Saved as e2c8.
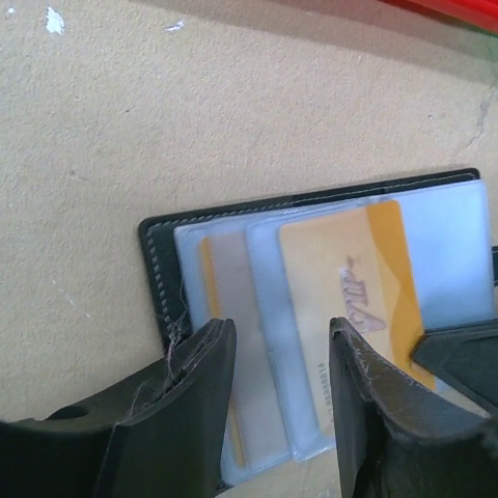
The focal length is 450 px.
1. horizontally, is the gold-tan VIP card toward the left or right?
right
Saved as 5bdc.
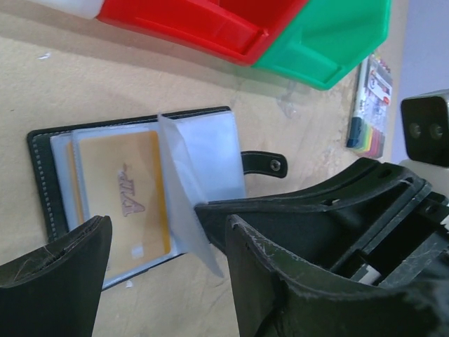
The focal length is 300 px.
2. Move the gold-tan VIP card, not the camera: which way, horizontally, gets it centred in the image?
right
